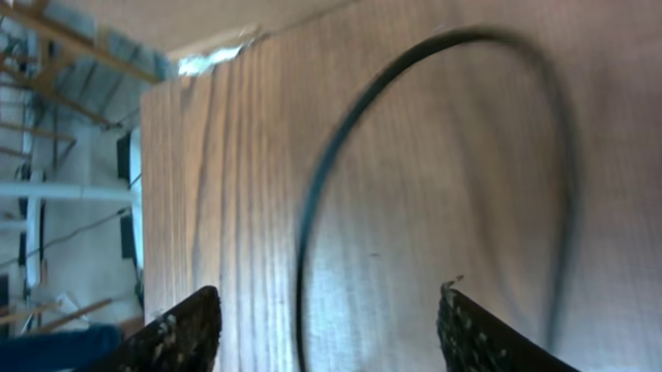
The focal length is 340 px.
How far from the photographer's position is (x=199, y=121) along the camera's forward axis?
25.8cm

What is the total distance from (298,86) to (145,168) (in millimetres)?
157

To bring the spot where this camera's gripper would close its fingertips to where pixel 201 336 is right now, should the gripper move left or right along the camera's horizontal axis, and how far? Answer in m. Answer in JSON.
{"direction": "left", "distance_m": 0.032}

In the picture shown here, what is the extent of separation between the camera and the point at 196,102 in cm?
26.2

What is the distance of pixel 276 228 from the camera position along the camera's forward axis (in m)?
0.217

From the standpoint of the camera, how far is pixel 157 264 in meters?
0.265

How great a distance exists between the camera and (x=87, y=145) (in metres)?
1.769

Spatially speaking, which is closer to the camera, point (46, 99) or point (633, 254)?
point (633, 254)

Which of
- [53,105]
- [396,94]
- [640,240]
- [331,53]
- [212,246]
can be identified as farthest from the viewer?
[53,105]

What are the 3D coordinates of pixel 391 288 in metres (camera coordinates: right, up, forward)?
(0.032, -0.055, 0.181)

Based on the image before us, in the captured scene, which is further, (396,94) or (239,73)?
(239,73)

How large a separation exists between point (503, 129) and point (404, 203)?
0.061 metres

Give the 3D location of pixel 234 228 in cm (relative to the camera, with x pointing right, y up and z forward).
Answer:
(-6.8, -2.9, 23.2)

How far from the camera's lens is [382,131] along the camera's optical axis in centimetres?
19.3

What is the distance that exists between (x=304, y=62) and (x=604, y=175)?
0.174 meters

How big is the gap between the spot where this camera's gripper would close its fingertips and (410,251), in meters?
0.094

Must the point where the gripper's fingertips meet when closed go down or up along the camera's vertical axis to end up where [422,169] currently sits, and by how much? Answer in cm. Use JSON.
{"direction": "up", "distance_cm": 4.3}

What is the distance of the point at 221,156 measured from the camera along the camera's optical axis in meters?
0.244

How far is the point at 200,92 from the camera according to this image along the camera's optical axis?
0.261 m

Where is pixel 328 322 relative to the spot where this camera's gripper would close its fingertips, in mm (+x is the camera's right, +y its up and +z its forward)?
(-1, -46, 100)

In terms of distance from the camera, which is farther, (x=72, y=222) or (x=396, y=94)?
(x=72, y=222)

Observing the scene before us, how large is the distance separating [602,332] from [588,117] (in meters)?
0.094

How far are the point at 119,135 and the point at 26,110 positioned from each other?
3.117 ft

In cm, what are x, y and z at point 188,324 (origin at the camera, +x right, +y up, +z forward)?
(-3.3, -3.2, 7.6)

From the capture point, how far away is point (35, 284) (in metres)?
1.850

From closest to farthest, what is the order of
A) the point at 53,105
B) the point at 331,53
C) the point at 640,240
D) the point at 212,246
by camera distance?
the point at 640,240 → the point at 331,53 → the point at 212,246 → the point at 53,105

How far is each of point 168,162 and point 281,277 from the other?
13.9 centimetres
